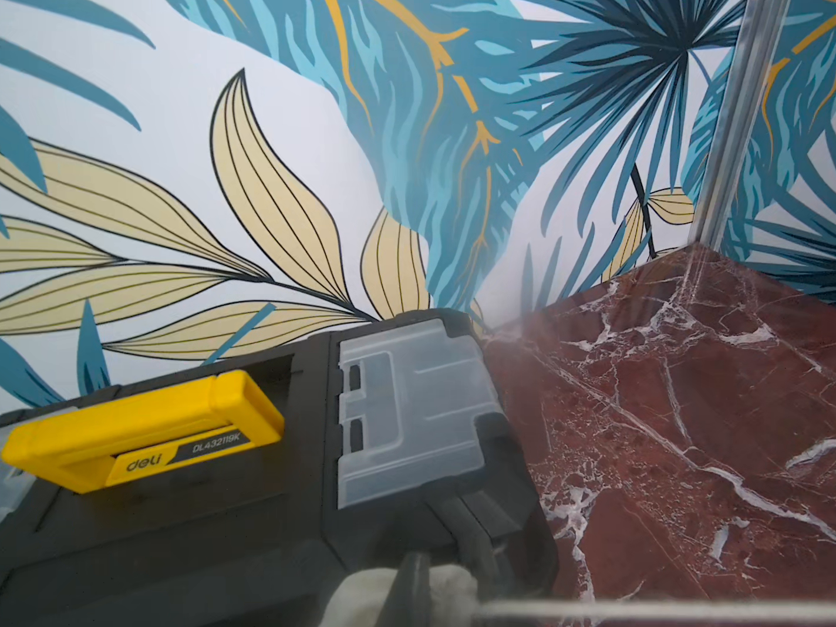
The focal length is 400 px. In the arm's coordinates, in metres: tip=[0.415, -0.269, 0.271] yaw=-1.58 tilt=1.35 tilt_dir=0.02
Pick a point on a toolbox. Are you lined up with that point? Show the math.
Toolbox: at (159, 582)
Going straight down, the gripper lands at: (451, 567)
Offset right in the image ~ -0.154 m
Offset up in the image ~ 0.037 m (measured parallel to the ground, though from here the point appears below the landing spot)
Image right, in the arm's axes = (cos(yaw), sin(yaw)) = (cos(-1.58), sin(-1.58)) = (-0.009, -1.000)
Image up, in the arm's axes = (-sin(yaw), cos(yaw)) = (1.000, -0.009)
Move = offset right * image right + offset up * image up = -0.154 * (-0.009, -1.000) + 0.037 * (1.000, -0.009) = (0.038, 0.154) m
Goal = tip + move = (0.415, -0.269) + (0.038, 0.154) = (0.453, -0.115) m
Length of the move = sqrt(0.038**2 + 0.154**2) = 0.159 m
Lined up (within 0.02 m)? 0.159 >= 0.02, so no
